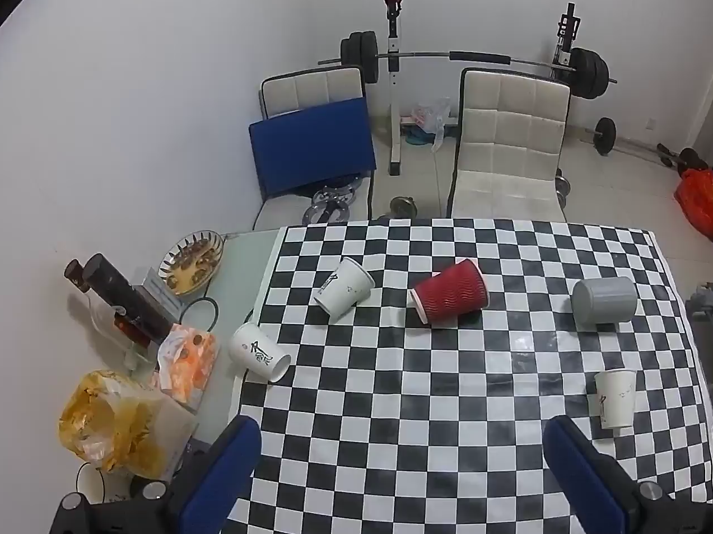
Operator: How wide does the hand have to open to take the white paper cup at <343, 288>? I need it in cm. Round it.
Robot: 6
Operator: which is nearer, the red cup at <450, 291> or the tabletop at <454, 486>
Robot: tabletop
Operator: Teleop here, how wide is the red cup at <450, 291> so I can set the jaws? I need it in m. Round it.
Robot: 0.08
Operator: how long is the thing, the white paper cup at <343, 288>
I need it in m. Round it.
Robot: 0.09
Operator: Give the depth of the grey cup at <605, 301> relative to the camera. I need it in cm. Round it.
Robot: 50
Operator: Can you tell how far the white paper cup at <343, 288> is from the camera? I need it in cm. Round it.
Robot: 56
